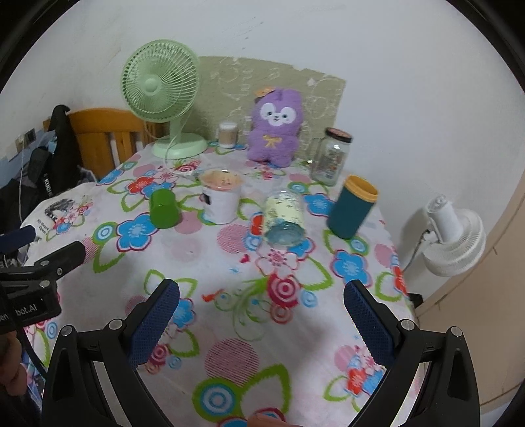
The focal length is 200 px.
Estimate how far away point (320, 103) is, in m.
0.492
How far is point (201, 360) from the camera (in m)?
0.180
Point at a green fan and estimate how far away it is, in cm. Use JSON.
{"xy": [161, 79], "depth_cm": 31.3}
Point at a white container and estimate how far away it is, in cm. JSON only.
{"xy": [221, 184], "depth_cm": 31.3}
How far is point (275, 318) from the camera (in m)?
0.233
